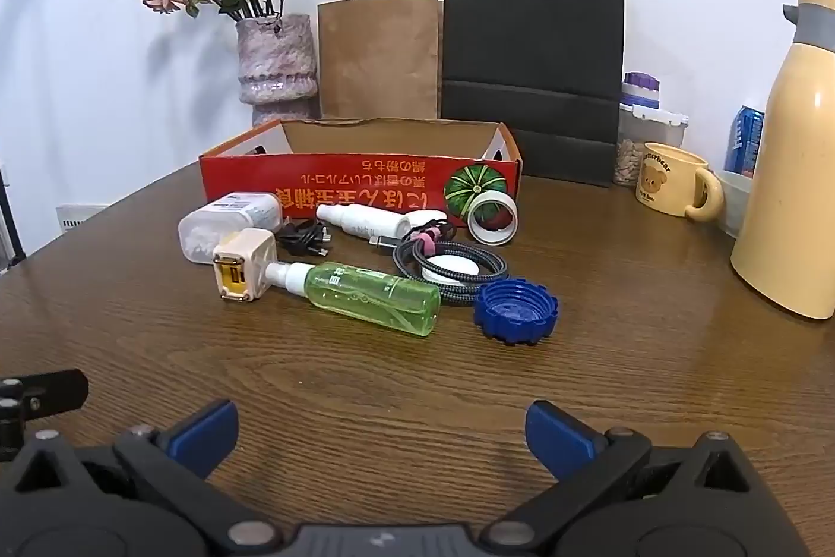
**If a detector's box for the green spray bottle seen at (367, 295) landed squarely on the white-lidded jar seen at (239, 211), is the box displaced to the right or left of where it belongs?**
Left

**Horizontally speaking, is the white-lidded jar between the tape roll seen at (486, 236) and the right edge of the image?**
No

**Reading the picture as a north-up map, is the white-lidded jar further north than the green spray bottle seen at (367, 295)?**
Yes

